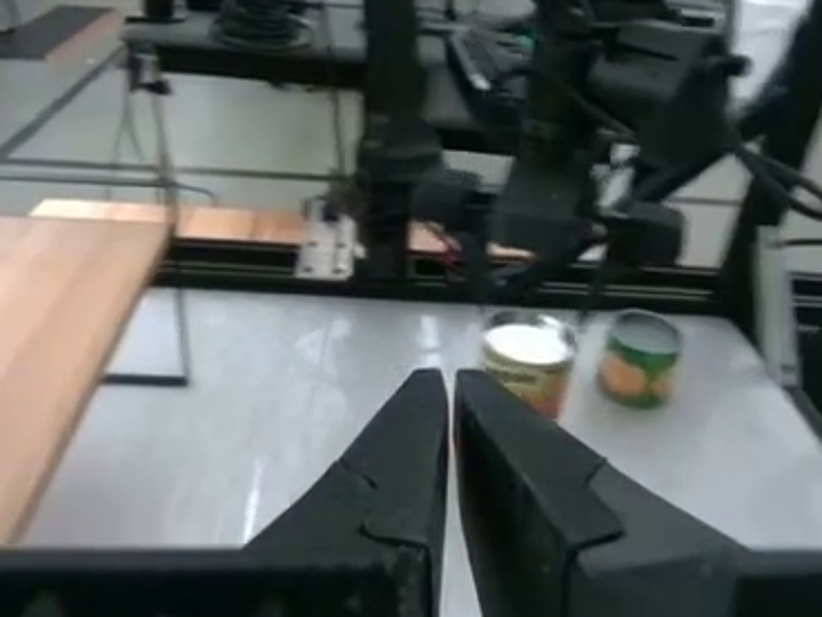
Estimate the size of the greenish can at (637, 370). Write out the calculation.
Physical span ~ 8.2 cm
Endpoints: (630, 406), (649, 312)
Apparent span = sqrt((649 - 630)**2 + (406 - 312)**2) = 96 px
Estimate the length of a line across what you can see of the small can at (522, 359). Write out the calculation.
Physical span ~ 6.0 cm
Endpoints: (484, 350), (568, 371)
Apparent span = sqrt((568 - 484)**2 + (371 - 350)**2) = 87 px
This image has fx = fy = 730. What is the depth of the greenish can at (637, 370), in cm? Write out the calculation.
Distance = focal length * physical span / apparent span = 730 * 8.2 / 96 = 62.4 cm
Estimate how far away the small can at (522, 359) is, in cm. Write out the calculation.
Distance = focal length * physical span / apparent span = 730 * 6.0 / 87 = 50.3 cm
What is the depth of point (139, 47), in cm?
102.0
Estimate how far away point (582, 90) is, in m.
0.440
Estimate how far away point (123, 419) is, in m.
0.552
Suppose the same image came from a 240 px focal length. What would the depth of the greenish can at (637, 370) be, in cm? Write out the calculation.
Distance = focal length * physical span / apparent span = 240 * 8.2 / 96 = 20.5 cm
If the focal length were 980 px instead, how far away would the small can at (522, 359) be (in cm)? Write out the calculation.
Distance = focal length * physical span / apparent span = 980 * 6.0 / 87 = 67.6 cm
